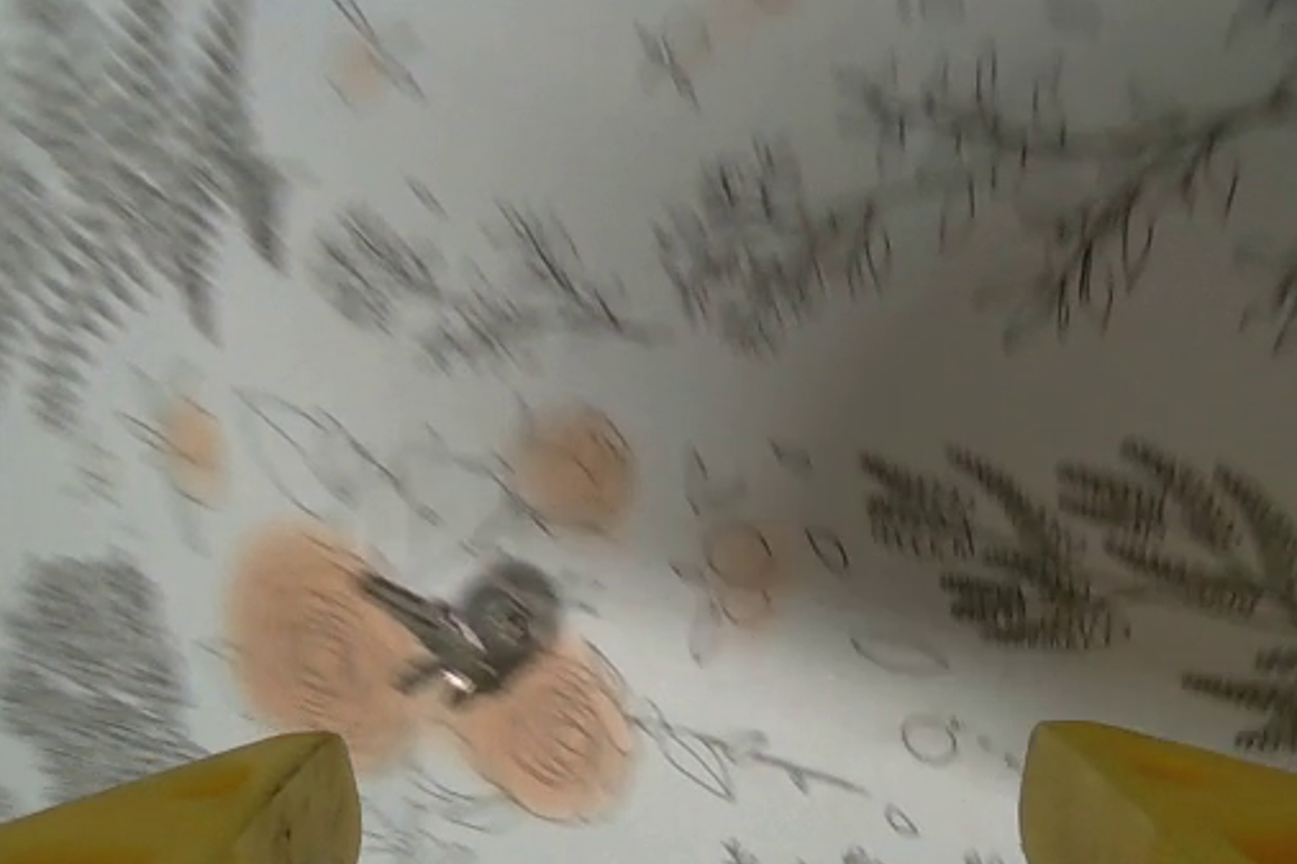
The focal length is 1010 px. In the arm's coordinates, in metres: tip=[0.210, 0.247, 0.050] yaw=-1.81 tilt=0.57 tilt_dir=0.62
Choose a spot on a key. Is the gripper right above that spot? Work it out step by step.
Key: pixel (467, 631)
Going straight down, the gripper lands at: (811, 653)
Offset right in the image ≈ -0.052 m
Offset up in the image ≈ -0.003 m
Image right, in the arm's axes = (cos(yaw), sin(yaw)) = (cos(-1.81), sin(-1.81)) = (-0.237, -0.972)
Image up, in the arm's axes = (-sin(yaw), cos(yaw)) = (0.972, -0.237)
Move = offset right × image right + offset up × image up = -0.052 × (-0.237, -0.972) + (-0.003) × (0.972, -0.237) = (0.009, 0.051) m
Target = tip + move = (0.210, 0.247) + (0.009, 0.051) = (0.219, 0.298) m
Length of the move = √(0.009² + 0.051²) = 0.052 m
Lined up (within 0.02 m)? 0.052 ≥ 0.02, so no
